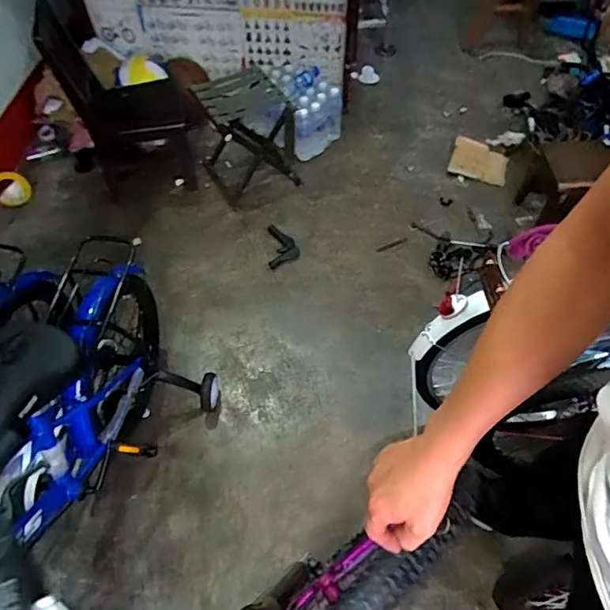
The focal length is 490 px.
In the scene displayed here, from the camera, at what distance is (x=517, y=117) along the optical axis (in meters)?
2.086

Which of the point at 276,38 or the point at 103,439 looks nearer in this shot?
the point at 103,439

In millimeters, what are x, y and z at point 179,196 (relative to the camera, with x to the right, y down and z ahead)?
(-475, -412, 1853)

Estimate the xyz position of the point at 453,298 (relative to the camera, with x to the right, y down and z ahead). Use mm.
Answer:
(301, -14, 989)

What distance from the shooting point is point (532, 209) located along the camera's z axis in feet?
5.966

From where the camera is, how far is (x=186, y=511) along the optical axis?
1271mm

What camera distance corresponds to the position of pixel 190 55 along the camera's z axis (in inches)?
80.65

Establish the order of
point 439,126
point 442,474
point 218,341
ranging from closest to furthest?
point 442,474 < point 218,341 < point 439,126

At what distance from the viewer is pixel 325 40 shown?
1.929 meters

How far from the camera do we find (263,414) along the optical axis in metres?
1.421

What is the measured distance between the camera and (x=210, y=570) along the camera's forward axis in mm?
1200

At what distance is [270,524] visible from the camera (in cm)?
126.1

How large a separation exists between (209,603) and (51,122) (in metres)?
1.809

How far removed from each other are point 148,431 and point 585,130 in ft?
6.491

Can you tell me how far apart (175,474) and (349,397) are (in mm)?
536

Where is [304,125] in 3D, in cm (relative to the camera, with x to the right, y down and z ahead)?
(-0.1, -67.9, 184.7)

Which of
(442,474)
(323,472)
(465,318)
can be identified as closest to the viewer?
(442,474)

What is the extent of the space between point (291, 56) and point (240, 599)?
193.5 centimetres

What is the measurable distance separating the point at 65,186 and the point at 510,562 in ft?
6.137

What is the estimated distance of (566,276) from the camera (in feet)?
1.296

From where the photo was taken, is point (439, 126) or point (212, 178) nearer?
point (212, 178)

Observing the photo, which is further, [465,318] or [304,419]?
[304,419]

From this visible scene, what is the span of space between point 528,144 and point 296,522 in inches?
65.28
